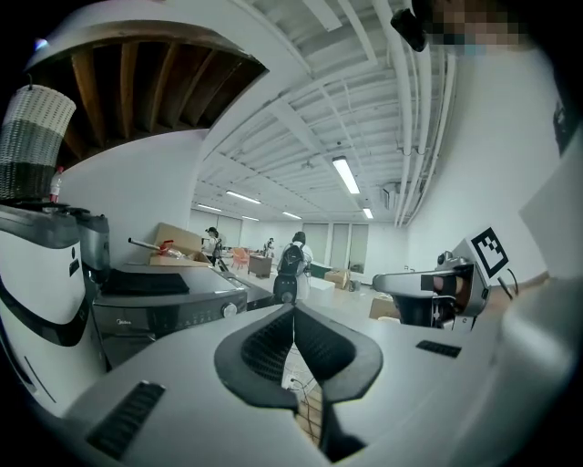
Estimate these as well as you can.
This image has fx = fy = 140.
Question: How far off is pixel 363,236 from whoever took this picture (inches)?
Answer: About 186.7 in.

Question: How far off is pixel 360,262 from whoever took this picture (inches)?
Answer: About 183.6 in.

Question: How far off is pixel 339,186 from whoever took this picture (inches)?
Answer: About 123.6 in.

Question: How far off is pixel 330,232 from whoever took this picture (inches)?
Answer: About 209.6 in.

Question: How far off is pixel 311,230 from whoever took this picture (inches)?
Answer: About 230.8 in.

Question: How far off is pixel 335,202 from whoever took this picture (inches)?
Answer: About 169.7 in.

